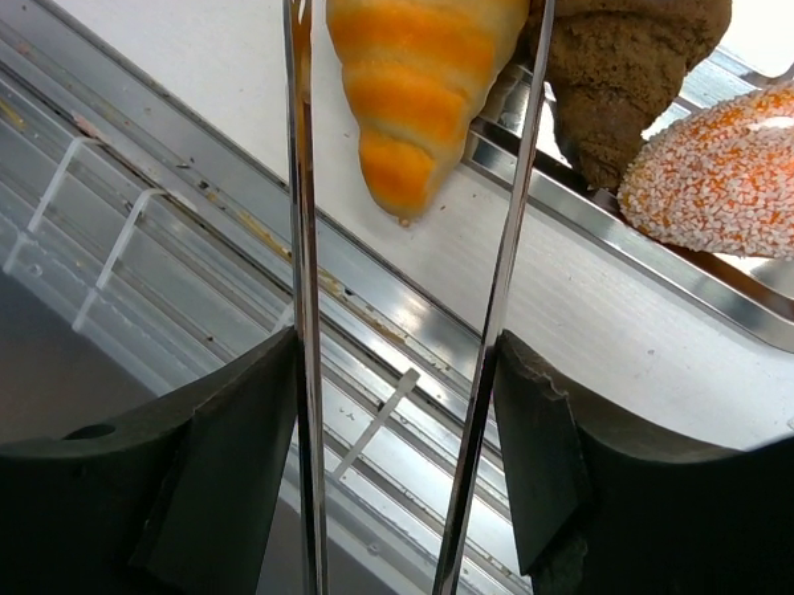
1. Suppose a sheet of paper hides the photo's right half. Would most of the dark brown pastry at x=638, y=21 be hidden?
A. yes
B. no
A.
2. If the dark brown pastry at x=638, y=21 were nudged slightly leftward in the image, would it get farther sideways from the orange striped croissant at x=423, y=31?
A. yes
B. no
B.
